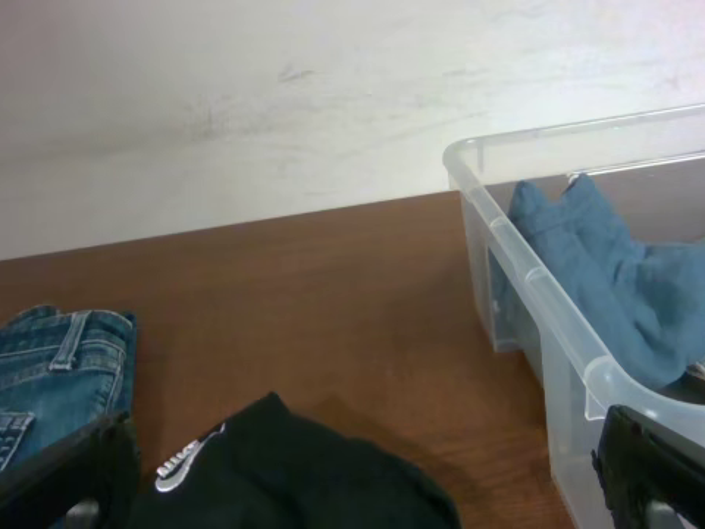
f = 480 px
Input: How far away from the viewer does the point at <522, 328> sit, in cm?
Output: about 33.4 centimetres
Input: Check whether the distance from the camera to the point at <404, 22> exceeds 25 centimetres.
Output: yep
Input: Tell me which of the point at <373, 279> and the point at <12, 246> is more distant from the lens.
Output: the point at <12, 246>
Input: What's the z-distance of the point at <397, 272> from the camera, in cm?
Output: about 47.2 centimetres
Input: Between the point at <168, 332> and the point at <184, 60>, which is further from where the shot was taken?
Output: the point at <184, 60>
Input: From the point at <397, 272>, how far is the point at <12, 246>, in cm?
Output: about 53.8 centimetres
